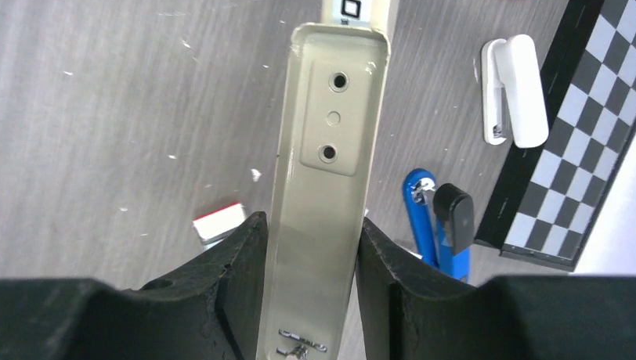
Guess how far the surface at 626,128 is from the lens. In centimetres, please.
40.4
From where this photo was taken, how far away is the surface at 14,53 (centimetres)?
19.2
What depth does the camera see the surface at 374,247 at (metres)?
0.103
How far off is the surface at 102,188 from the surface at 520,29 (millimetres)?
406
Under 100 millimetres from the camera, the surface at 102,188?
no
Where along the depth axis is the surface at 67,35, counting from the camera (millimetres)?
200
